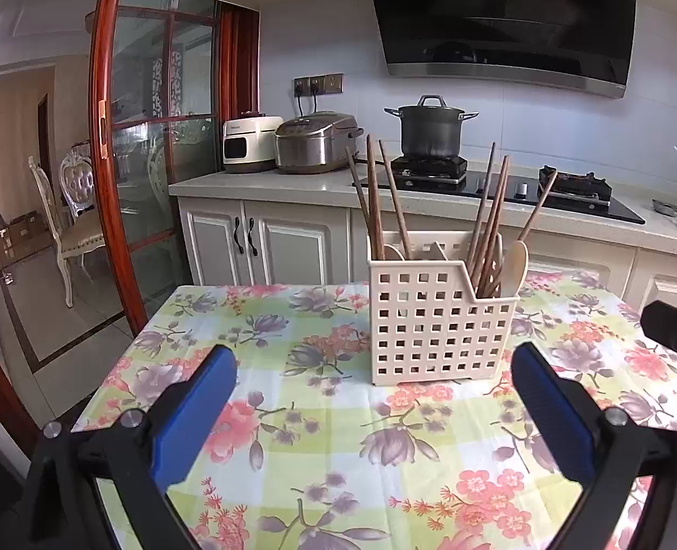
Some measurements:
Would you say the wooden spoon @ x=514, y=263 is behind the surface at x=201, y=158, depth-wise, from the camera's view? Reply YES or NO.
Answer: NO
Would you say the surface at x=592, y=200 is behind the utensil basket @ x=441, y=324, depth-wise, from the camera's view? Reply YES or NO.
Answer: YES
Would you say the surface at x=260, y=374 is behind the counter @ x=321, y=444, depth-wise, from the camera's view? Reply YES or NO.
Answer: YES
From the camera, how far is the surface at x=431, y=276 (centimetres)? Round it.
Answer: 28 cm
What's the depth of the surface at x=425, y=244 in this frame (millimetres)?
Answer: 349 mm
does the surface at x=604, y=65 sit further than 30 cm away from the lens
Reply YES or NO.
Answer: YES
